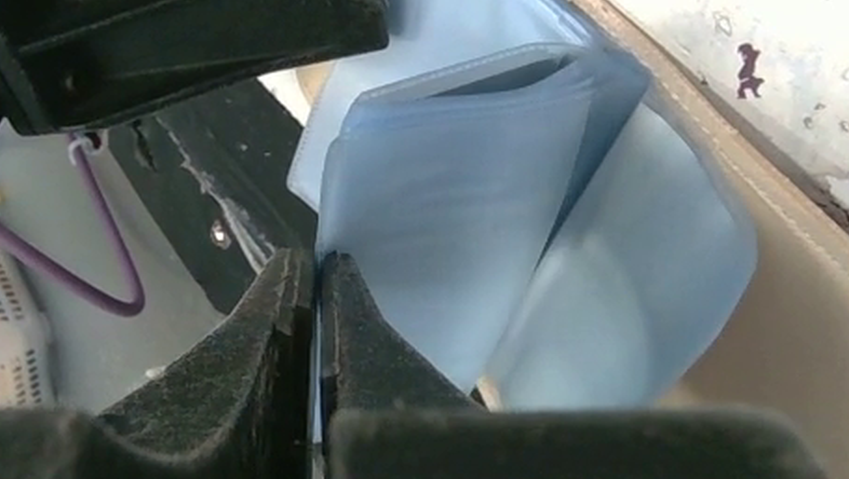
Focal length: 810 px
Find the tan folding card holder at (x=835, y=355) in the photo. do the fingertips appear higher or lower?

higher

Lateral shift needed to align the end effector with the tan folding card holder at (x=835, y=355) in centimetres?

8.1 right

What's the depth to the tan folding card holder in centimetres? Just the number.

12.6

